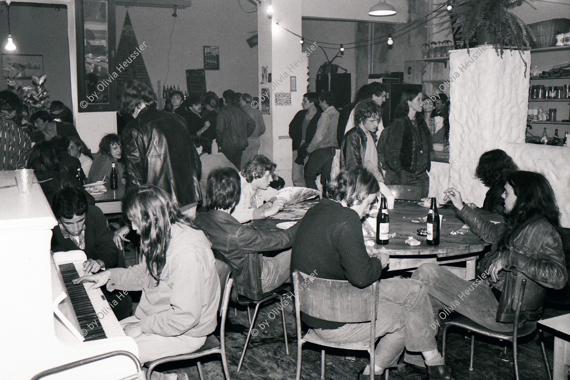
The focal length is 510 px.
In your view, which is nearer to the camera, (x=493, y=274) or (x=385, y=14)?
(x=493, y=274)

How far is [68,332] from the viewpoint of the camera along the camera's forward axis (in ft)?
6.29

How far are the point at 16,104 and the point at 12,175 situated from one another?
2057 millimetres

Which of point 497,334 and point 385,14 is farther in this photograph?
point 385,14

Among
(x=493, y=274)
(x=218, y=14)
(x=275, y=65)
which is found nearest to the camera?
(x=493, y=274)

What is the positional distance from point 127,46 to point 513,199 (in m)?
9.44

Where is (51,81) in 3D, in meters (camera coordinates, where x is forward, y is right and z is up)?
(10.45, -4.81, 2.24)

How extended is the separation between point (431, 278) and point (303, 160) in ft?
14.2

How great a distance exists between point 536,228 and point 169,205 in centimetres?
183

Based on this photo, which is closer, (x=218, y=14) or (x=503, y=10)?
(x=503, y=10)

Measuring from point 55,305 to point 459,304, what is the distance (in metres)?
1.95

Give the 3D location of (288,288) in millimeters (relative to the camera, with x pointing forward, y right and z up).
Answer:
(3139, 19, -607)

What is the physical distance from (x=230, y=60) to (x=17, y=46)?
4.33 m

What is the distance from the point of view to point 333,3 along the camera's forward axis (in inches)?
347

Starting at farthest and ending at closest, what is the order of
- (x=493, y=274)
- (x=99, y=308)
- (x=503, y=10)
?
(x=503, y=10) > (x=493, y=274) > (x=99, y=308)

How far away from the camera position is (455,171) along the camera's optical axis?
16.0 ft

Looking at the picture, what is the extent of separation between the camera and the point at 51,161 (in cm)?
370

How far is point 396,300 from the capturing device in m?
2.62

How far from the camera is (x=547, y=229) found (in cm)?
257

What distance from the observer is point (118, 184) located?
4.97m

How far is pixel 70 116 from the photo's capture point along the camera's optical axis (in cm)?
683

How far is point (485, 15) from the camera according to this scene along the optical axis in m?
4.23

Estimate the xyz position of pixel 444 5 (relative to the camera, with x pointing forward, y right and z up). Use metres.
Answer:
(5.21, 1.64, 1.90)
